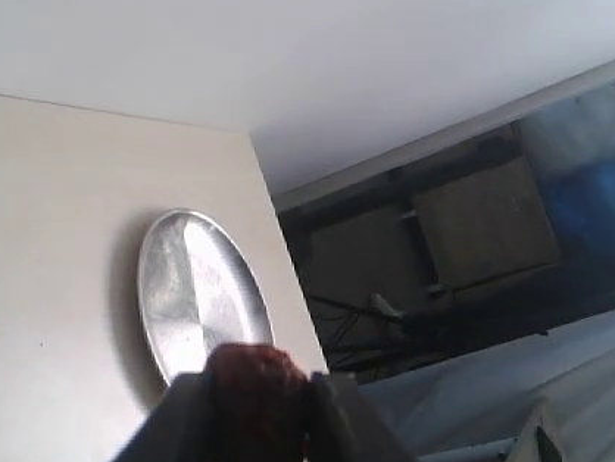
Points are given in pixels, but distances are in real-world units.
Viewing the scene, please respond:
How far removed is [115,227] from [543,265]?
10.095 ft

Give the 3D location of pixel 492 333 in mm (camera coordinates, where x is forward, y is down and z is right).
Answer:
(2319, 321, 576)

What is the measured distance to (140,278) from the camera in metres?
0.545

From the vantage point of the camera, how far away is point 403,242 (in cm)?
360.5

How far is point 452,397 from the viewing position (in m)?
2.228

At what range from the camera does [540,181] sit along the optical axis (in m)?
3.425

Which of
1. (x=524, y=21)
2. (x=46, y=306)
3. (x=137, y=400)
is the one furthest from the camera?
(x=524, y=21)

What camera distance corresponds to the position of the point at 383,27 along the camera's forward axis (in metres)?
0.677

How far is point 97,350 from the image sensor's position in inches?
19.55

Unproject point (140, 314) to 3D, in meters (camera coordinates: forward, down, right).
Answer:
(0.553, 0.064, -0.129)

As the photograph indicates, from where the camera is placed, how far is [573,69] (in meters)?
1.263

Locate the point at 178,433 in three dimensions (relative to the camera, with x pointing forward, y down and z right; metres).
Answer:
(0.092, 0.026, -0.017)

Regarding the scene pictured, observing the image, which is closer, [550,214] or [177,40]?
[177,40]

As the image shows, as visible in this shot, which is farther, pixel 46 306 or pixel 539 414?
pixel 539 414

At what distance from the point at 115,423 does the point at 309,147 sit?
683 millimetres

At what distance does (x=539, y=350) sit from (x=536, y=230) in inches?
52.82

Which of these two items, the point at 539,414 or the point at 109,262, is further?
the point at 539,414

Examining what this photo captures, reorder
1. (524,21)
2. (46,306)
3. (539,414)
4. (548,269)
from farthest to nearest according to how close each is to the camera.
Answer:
(548,269) > (539,414) > (524,21) > (46,306)

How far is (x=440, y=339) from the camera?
7.986ft

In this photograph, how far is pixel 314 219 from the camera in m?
2.531

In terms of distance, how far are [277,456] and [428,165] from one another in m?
2.274

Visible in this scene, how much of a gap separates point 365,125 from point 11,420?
78.0 cm

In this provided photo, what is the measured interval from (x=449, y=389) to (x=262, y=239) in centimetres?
158.9
